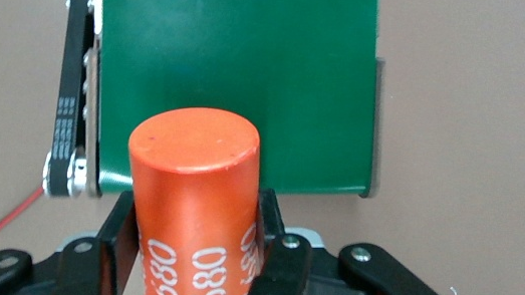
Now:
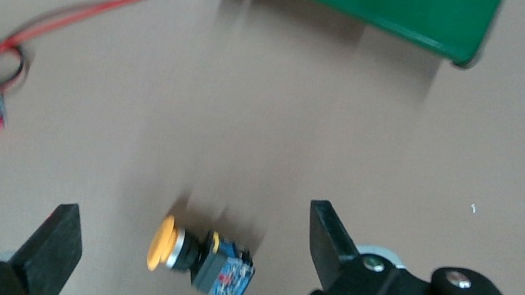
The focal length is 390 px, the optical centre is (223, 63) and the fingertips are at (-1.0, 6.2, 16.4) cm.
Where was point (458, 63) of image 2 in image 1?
[362, 195]
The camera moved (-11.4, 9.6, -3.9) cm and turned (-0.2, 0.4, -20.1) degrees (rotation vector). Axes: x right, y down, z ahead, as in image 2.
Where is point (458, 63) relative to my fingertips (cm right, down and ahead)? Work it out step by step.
In image 1: (362, 195)
Lens distortion: small
Corrected for the turn = (362, 195) rotated by (0.2, -0.4, 20.1) degrees = (305, 232)
Disparity in y = 232 - 63 = 169 px
Pixels from centre = 232 - 63 = 169 px
Depth = (focal length * move down - pixels from centre * move ahead) / disparity = (390 * 9.6 - 169 * (-3.9)) / 169 = (3744 - (-659.1)) / 169 = 4403.1 / 169 = 26.1 cm
Right of the camera = (x - centre x) * depth / focal length = (458 - 223) * 26.1 / 390 = 15.7 cm
Down from the camera = (y - centre y) * depth / focal length = (63 - 63) * 26.1 / 390 = 0.0 cm
Offset = (right, down, depth) - fingertips = (15.7, 0.0, 26.1) - (-1.0, 6.2, 16.4) = (16.7, -6.2, 9.7) cm
Between the fingers? no
